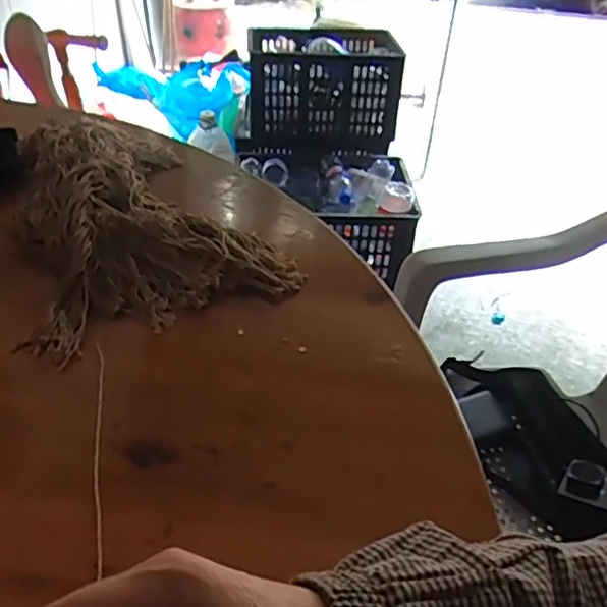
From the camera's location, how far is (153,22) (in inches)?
101.04

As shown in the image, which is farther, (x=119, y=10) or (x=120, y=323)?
(x=119, y=10)

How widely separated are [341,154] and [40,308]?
1.326 metres

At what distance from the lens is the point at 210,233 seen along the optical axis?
0.580m

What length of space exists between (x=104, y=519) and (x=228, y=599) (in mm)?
192

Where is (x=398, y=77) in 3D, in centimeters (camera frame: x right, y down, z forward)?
(25.6, -60.7, 164.0)

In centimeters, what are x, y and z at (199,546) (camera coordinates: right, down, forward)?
(-6.3, 14.7, 36.9)

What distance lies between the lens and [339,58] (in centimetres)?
165.7

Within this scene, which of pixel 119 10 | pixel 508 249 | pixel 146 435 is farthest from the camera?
pixel 119 10

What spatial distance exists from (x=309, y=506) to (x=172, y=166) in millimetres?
470

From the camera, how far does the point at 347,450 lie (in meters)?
0.431

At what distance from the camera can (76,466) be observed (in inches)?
15.95

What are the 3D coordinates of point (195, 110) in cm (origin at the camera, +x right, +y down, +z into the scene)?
(-37.9, -67.4, 212.8)

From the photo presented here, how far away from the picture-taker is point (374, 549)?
30.1 cm

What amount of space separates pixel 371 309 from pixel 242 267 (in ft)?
0.398

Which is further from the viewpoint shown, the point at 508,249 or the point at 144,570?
the point at 508,249

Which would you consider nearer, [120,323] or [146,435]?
[146,435]

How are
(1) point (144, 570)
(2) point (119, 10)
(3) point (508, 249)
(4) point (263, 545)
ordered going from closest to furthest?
(1) point (144, 570) < (4) point (263, 545) < (3) point (508, 249) < (2) point (119, 10)

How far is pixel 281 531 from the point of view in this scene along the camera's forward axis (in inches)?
14.98

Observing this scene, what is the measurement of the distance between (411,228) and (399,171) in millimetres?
198

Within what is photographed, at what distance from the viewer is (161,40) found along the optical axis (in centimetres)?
252.3

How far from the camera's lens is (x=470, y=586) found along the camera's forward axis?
0.871 ft

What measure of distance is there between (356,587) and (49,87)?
136.7 cm
